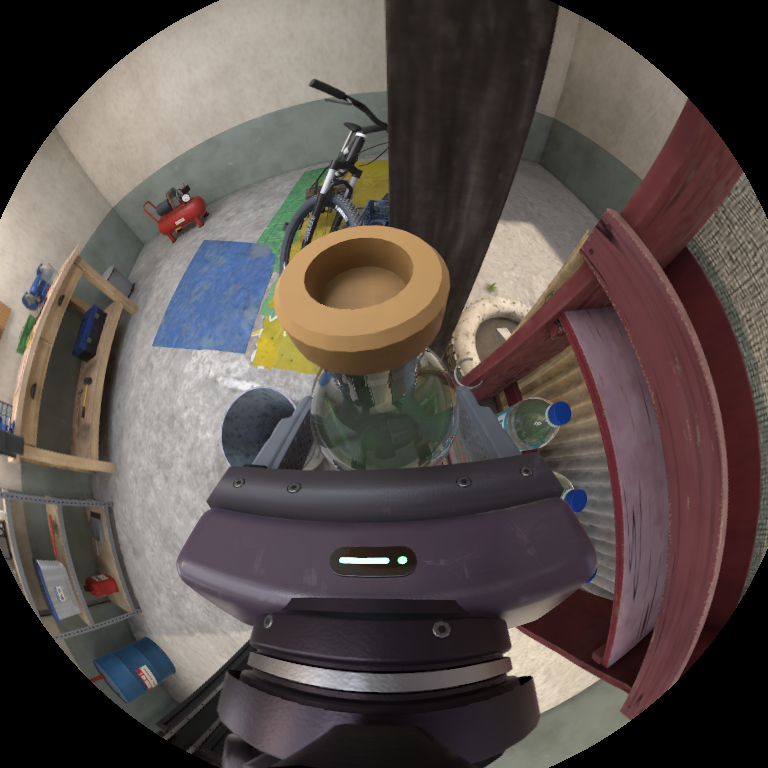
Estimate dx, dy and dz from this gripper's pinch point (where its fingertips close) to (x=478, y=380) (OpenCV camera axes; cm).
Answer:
(16.6, -2.0, 26.0)

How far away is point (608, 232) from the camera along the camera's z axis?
11.3 cm

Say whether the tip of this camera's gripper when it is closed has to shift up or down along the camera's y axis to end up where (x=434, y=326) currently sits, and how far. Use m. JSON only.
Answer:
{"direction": "up", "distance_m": 0.025}

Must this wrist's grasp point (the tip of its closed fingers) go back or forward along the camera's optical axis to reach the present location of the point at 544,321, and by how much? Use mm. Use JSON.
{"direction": "forward", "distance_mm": 80}

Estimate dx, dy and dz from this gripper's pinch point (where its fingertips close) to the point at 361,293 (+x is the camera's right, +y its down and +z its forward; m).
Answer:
(-0.006, -0.036, -0.105)

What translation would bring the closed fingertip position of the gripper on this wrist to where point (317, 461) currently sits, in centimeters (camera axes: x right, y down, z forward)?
(-26.0, 28.9, 76.5)

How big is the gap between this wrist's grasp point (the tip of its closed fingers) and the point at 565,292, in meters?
0.220

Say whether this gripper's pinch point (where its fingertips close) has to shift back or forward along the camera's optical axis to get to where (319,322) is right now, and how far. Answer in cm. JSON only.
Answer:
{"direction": "back", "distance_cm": 11.9}

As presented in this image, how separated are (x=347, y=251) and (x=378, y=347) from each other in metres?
0.031

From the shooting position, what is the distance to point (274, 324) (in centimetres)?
121.7

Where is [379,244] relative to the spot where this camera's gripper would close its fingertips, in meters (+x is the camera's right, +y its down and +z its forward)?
(-0.002, -0.048, -0.108)

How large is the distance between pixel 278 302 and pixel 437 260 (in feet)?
0.116

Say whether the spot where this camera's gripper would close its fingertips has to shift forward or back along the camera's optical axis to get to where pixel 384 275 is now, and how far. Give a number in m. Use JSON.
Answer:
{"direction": "back", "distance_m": 0.103}

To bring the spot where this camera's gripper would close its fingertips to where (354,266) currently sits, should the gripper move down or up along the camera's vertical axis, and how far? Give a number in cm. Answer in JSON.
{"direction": "up", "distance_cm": 4.5}

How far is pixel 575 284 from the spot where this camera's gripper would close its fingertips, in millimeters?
222

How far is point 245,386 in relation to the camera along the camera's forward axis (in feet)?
3.674

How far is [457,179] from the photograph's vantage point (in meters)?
0.155

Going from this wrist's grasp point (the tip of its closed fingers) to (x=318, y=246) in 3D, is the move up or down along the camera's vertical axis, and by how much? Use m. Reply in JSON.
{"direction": "up", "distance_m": 0.048}

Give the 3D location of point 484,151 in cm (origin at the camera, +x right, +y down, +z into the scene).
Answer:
(7.8, -18.0, 12.4)

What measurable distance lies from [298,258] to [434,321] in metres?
0.036
